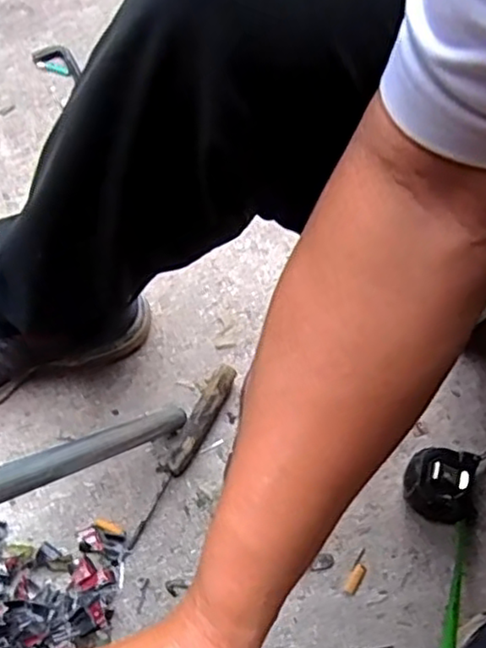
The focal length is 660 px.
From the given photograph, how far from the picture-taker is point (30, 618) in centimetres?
56.8

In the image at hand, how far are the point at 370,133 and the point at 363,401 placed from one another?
0.372ft

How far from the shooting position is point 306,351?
1.011 feet

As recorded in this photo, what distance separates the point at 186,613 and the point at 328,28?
0.259m

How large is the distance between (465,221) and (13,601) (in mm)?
517

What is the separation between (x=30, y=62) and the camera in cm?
86.4

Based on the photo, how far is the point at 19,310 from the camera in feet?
1.766

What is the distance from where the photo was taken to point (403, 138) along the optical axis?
294 mm

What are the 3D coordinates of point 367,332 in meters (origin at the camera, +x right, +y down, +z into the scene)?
(0.054, 0.008, 0.303)

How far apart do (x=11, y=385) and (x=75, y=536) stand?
173 mm

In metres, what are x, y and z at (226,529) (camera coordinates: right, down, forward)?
(-0.008, 0.100, 0.301)

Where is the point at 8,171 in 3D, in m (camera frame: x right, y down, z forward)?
(-0.277, -0.168, 0.796)

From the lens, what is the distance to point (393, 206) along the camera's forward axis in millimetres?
300

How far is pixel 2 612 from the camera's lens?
565mm

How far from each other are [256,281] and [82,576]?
0.375 m

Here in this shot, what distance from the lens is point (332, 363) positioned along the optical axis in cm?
30.4

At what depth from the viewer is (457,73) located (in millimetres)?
263
